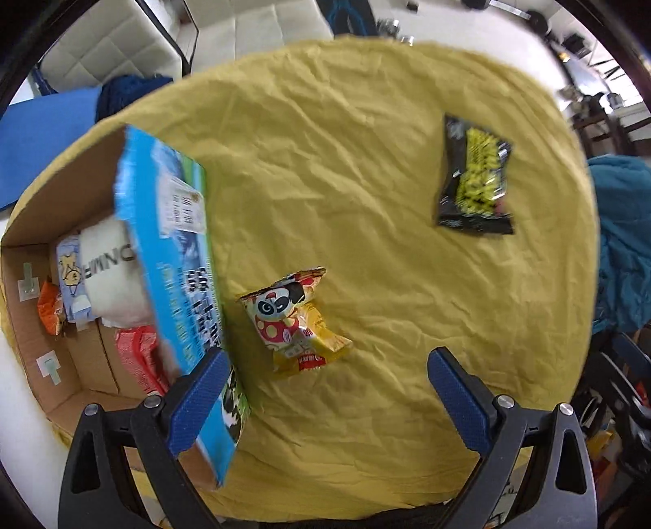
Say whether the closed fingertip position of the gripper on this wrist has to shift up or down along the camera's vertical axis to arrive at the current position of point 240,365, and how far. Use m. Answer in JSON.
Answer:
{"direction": "down", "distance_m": 0.053}

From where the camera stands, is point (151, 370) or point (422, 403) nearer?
point (151, 370)

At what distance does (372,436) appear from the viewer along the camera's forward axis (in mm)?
225

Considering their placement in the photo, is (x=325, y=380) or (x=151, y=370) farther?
(x=325, y=380)

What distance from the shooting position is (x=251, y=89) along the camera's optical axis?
0.18 m

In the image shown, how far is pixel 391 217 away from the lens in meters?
0.21

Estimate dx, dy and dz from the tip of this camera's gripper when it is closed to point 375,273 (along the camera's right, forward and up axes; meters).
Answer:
(0.041, 0.082, 0.036)

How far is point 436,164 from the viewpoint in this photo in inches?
7.94

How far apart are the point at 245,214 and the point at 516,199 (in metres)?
0.27

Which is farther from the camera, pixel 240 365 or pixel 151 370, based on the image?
pixel 240 365

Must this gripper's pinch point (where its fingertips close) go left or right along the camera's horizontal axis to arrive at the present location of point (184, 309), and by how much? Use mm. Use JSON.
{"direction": "left", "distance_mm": 97}

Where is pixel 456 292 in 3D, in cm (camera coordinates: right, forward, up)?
(12.1, 21.3, -1.7)

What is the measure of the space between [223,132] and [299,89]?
0.08m

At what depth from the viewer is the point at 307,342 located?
0.20 metres

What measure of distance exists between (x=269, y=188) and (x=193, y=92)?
0.15 m

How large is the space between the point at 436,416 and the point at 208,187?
1.075 ft

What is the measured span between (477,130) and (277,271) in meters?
0.25

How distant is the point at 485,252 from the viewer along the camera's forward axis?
0.683 feet

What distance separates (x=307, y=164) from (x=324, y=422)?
248mm

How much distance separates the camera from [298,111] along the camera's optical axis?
0.19 meters

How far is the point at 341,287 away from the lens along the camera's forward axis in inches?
8.41

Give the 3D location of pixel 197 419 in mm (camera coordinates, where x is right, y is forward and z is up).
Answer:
(-50, 74, -55)

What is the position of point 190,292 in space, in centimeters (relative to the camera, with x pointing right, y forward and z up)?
(-9.9, 16.0, -1.3)

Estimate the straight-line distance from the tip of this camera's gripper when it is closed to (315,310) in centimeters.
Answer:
8.3

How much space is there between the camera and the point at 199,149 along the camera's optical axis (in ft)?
0.63
